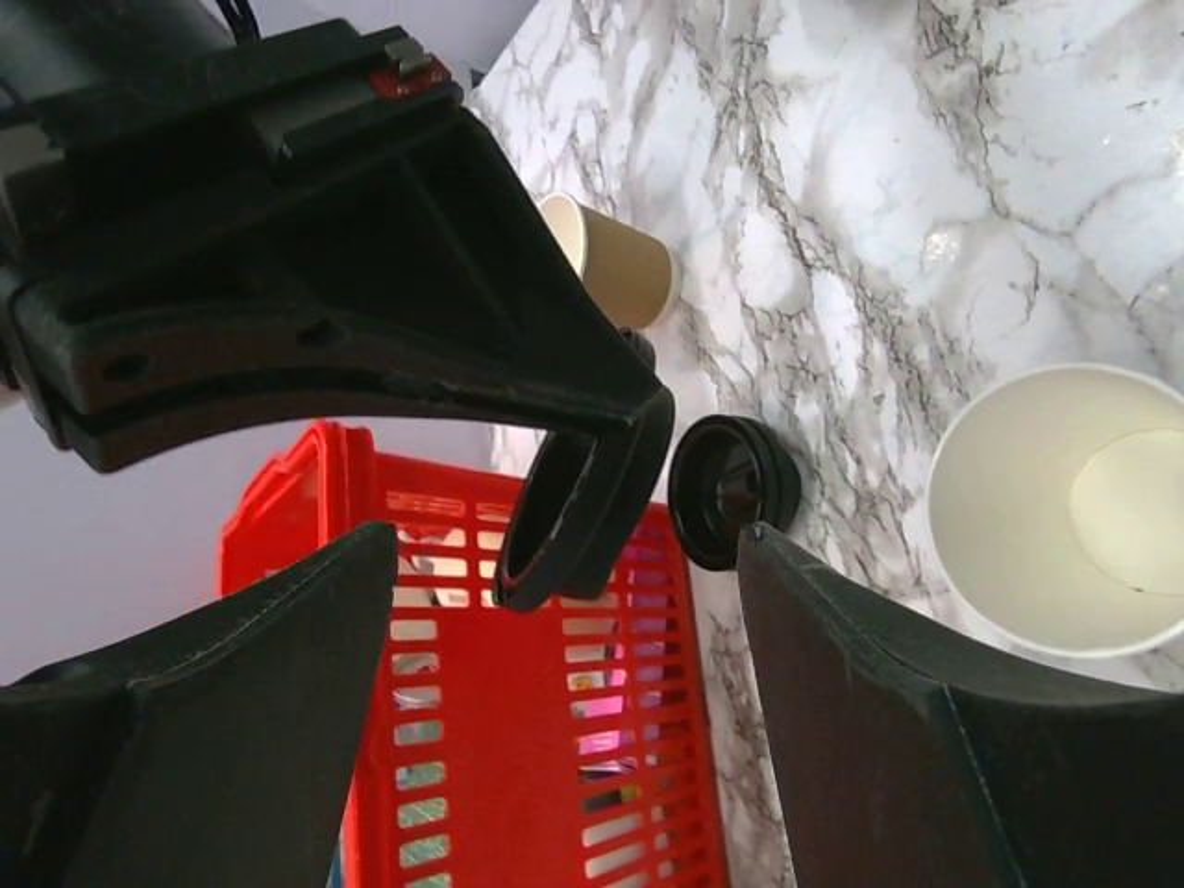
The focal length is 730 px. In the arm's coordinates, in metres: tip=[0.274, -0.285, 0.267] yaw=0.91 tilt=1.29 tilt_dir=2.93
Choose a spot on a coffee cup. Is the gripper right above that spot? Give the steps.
Coffee cup: at (1055, 504)
Going straight down, the gripper lands at: (1104, 555)
Offset right in the image ≈ -0.014 m
Offset up in the image ≈ 0.022 m
Image right, in the arm's axes = (cos(yaw), sin(yaw)) = (cos(0.91), sin(0.91)) = (0.614, 0.790)
Image up, in the arm's axes = (-sin(yaw), cos(yaw)) = (-0.790, 0.614)
Move = offset right · image right + offset up · image up = -0.014 · (0.614, 0.790) + 0.022 · (-0.790, 0.614) = (-0.026, 0.002) m
Target = tip + move = (0.274, -0.285) + (-0.026, 0.002) = (0.248, -0.283) m
Length of the move = √((-0.026)² + 0.002²) = 0.026 m
Lined up (within 0.02 m)? 0.026 ≥ 0.02, so no
